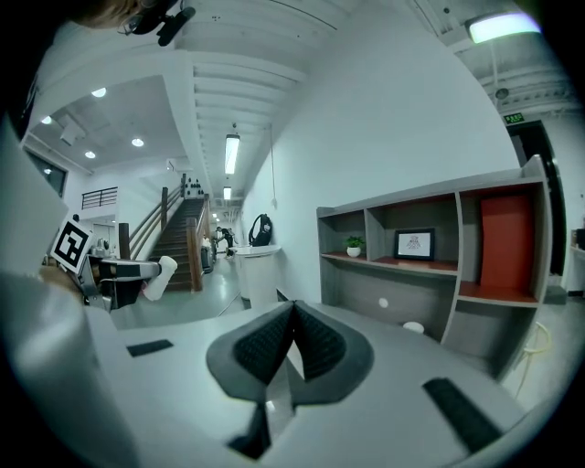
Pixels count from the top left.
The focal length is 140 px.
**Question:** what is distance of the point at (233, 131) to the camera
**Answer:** 1.83 meters

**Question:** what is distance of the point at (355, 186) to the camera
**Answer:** 0.69 meters

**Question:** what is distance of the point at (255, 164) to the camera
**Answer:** 2.73 meters

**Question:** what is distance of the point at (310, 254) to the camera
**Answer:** 1.14 meters

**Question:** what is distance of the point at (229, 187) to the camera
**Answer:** 3.54 meters

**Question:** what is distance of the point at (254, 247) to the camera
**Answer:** 1.86 meters

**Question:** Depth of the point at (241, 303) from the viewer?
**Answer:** 1.71 meters

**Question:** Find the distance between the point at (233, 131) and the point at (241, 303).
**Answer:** 2.67 meters

